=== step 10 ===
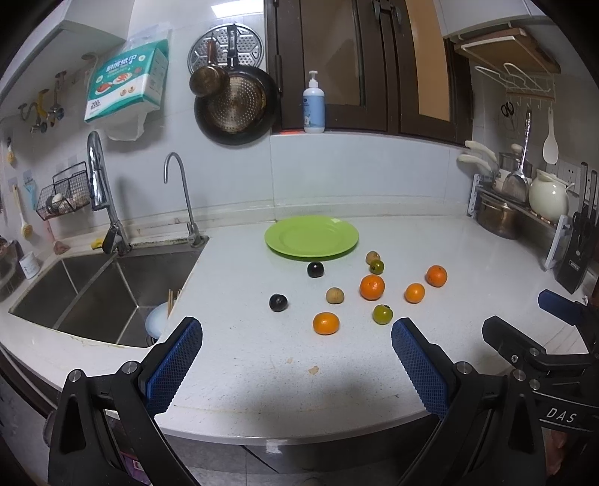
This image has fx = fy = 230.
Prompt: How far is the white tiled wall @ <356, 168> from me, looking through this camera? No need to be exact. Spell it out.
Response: Six hundred eighteen millimetres.

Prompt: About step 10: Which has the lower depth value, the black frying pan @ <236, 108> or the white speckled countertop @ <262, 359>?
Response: The white speckled countertop.

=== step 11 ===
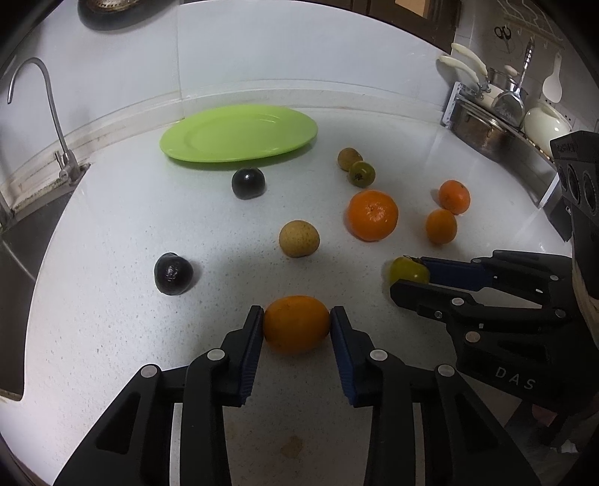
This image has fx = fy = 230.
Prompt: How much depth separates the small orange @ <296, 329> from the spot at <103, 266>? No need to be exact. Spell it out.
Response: Thirty-eight millimetres.

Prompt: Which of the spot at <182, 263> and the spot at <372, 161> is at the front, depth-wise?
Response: The spot at <182, 263>.

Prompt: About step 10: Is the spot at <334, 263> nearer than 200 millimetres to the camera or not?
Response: No.

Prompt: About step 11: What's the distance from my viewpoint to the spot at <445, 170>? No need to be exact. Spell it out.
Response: Three hundred five millimetres.

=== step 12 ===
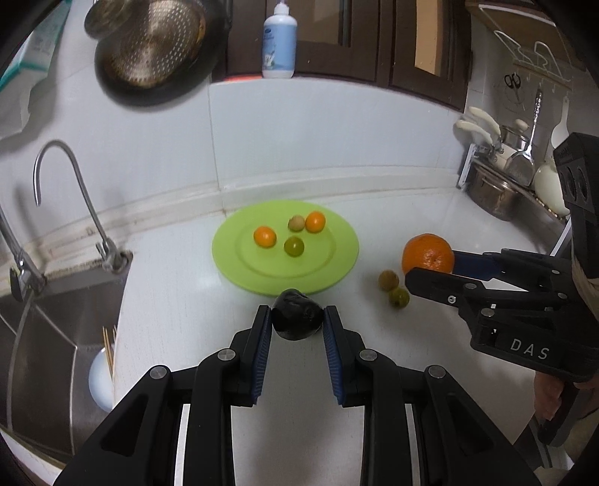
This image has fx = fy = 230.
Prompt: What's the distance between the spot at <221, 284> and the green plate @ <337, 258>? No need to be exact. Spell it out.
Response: One hundred sixty-six millimetres.

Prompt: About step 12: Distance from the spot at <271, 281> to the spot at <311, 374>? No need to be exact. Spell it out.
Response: One hundred twenty-seven millimetres.

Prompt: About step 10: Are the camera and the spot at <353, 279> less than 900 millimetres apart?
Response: Yes.

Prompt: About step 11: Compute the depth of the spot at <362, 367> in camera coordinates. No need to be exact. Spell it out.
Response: Seventy-one millimetres.

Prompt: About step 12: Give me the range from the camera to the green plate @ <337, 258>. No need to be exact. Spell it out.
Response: Three hundred twenty-four millimetres.

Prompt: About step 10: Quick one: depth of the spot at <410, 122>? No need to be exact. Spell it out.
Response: Six hundred six millimetres.

